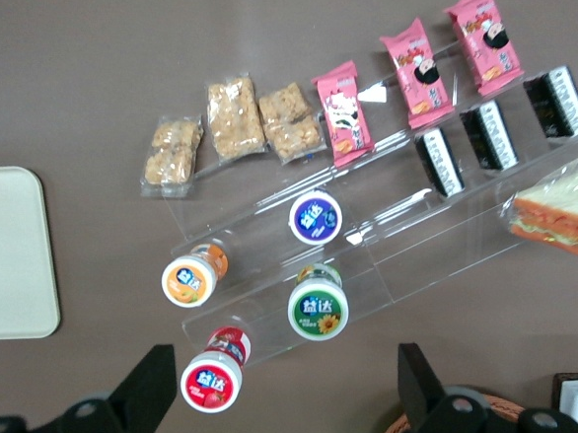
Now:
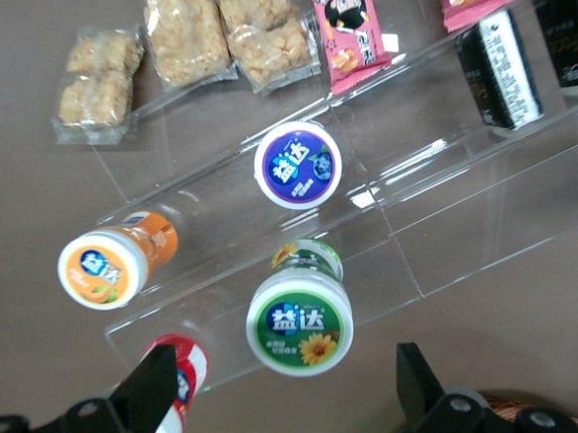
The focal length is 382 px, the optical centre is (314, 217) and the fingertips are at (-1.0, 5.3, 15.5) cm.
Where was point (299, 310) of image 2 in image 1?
[318, 301]
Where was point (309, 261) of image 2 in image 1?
[322, 275]
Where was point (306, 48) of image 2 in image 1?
[318, 137]
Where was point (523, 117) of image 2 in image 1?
[452, 190]
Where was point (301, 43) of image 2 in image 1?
[314, 134]
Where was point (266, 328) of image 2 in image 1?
[299, 311]
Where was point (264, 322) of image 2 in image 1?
[298, 307]
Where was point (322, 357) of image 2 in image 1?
[330, 329]
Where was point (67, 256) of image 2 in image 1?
[168, 272]
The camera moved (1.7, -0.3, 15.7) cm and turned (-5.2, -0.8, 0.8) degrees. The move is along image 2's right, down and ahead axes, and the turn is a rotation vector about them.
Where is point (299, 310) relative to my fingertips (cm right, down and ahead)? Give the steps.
Match in image 1: (318, 301)
Lens distortion: small
Corrected for the turn = (318, 301) rotated by (5.2, 0.8, -0.8) degrees = (324, 265)
Parallax in y = 265 - 310 = -45 px
Pixels from centre = 265 - 217 = 48 px
Depth = (focal length * move down - pixels from centre * move ahead) / parallax = (382 * (-0.3) - 48 * 15.7) / (-45) = (-114.6 - 753.6) / (-45) = -868.2 / (-45) = 19.3 cm
Right of the camera = (x - centre x) * depth / focal length = (299 - 314) * 19.3 / 382 = -0.8 cm
Down from the camera = (y - centre y) * depth / focal length = (310 - 217) * 19.3 / 382 = 4.7 cm
Offset = (right, down, depth) - fingertips = (-0.8, 4.7, 19.3) - (-1.0, 5.3, 15.5) = (0.2, -0.6, 3.8) cm
Between the fingers? no
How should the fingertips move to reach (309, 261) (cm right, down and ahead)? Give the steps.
Match in image 1: (322, 275)
Lens distortion: small
Corrected for the turn = (322, 275) rotated by (5.2, 0.8, -0.8) degrees = (328, 240)
Parallax in y = 240 - 261 = -21 px
Pixels from centre = 240 - 217 = 23 px
Depth = (focal length * move down - pixels from centre * move ahead) / parallax = (382 * (-0.3) - 23 * 15.7) / (-21) = (-114.6 - 361.1) / (-21) = -475.7 / (-21) = 22.7 cm
Right of the camera = (x - centre x) * depth / focal length = (309 - 314) * 22.7 / 382 = -0.3 cm
Down from the camera = (y - centre y) * depth / focal length = (261 - 217) * 22.7 / 382 = 2.6 cm
Offset = (right, down, depth) - fingertips = (-0.3, 2.6, 22.7) - (-1.0, 5.3, 15.5) = (0.7, -2.7, 7.2) cm
Between the fingers? no
